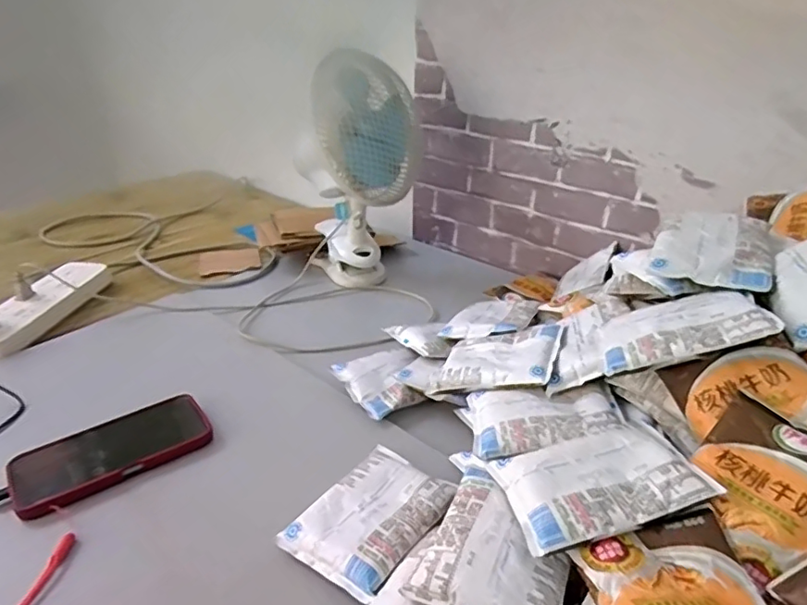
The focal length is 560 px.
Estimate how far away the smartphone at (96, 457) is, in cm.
53.5
